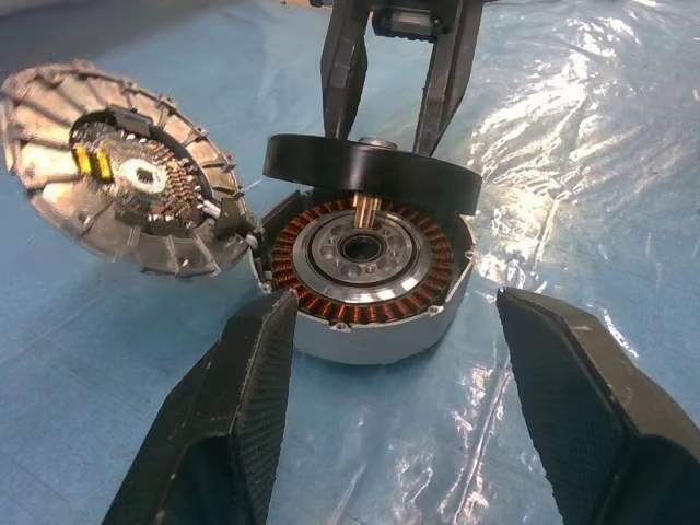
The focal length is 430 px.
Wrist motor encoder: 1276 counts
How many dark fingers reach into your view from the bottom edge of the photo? Two fingers
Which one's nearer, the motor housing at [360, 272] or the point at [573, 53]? The motor housing at [360, 272]
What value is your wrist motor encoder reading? My wrist motor encoder reads 1276 counts.
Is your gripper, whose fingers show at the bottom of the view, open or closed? My gripper is open.
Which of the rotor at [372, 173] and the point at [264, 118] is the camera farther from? The point at [264, 118]
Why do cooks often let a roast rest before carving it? Resting helps the meat keep its juices when it is cut.
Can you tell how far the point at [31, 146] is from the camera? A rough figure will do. 13 cm
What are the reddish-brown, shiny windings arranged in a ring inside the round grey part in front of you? Copper wire coils
